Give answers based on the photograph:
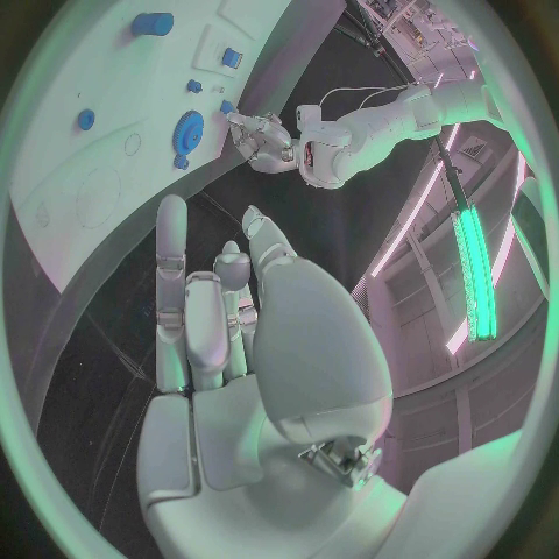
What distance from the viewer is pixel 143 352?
0.493 metres

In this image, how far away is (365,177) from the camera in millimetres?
858

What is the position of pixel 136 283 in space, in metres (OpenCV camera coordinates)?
(-0.634, 0.015, 0.561)

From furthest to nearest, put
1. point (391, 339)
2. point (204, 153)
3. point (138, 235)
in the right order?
point (391, 339)
point (204, 153)
point (138, 235)

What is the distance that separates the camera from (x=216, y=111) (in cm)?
21.3

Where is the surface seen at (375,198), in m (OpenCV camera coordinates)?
(0.713, -0.456, 0.916)

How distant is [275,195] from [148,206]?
0.846 metres

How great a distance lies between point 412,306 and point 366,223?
7.042 feet

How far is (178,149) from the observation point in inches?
7.09

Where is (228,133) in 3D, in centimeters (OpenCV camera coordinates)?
(-11.0, -28.4, 31.0)

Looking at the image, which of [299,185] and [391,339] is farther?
[391,339]

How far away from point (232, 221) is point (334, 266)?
795 mm

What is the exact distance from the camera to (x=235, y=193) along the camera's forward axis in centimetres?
93.4

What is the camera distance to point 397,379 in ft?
5.652

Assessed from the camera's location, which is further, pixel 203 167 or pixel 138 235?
pixel 203 167

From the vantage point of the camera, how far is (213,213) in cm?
88.8

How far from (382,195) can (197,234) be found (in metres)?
1.223

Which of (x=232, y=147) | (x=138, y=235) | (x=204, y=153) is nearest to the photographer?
(x=138, y=235)

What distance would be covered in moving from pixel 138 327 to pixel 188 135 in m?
0.654

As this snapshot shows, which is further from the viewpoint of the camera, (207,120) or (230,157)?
(230,157)

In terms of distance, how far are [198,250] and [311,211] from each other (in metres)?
0.720

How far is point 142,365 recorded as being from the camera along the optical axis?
473 mm

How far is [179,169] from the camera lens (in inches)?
8.97
